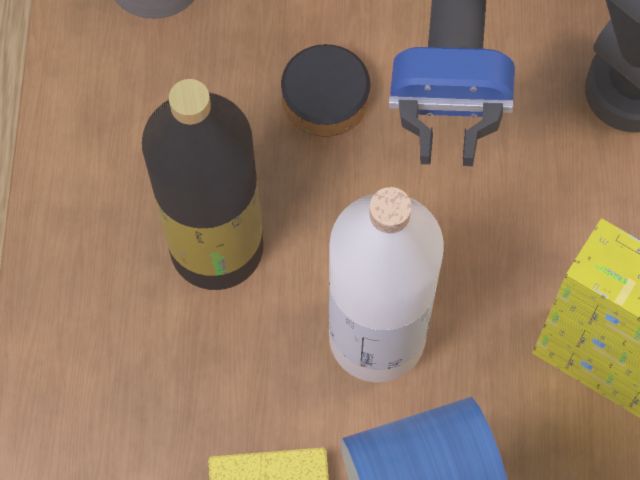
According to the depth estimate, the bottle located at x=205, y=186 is 121 centimetres from the camera.
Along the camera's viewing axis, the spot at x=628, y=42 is 130 centimetres out.
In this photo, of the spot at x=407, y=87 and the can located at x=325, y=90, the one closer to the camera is the spot at x=407, y=87.
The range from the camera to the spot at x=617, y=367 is 131 centimetres.
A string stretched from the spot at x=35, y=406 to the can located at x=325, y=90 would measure 40 centimetres.
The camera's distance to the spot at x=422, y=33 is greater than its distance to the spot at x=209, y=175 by 32 centimetres.
